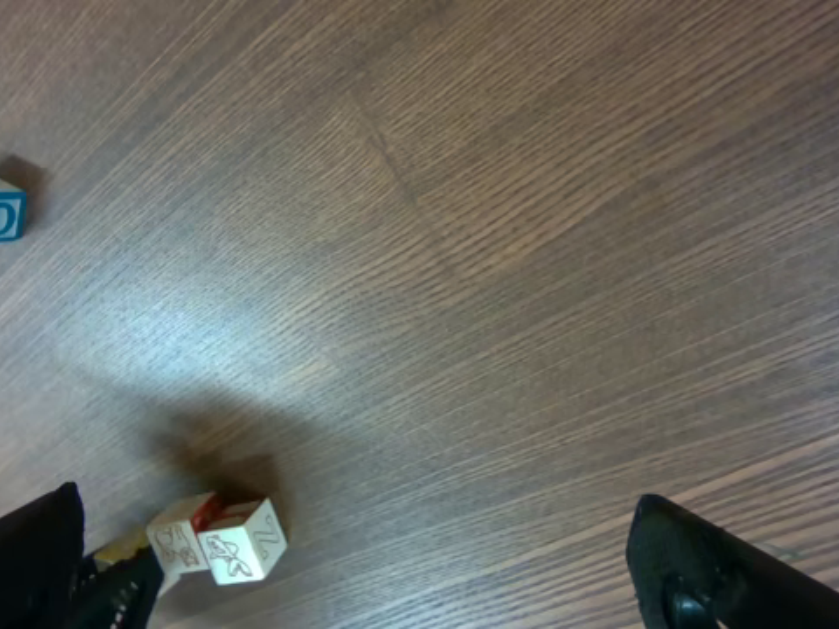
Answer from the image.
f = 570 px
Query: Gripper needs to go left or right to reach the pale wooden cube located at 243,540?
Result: Left.
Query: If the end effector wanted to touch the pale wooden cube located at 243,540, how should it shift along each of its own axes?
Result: Left: 0.057 m, down: 0.148 m and forward: 0.137 m.
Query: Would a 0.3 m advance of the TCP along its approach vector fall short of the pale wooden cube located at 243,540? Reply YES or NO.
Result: NO.
